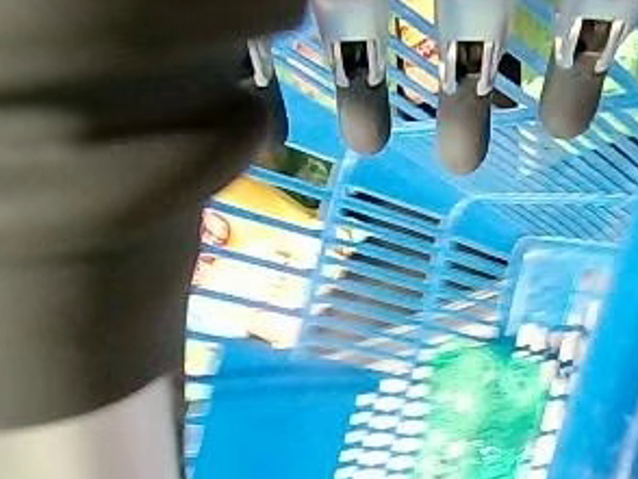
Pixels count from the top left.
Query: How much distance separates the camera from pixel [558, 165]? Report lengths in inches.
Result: 11.2 inches
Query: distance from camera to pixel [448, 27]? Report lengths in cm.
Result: 13.8 centimetres
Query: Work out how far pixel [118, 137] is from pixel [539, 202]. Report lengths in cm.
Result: 30.3 centimetres
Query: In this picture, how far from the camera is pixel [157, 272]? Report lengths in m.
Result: 0.062 metres
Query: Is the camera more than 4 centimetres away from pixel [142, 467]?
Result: Yes
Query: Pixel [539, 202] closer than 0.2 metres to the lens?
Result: No
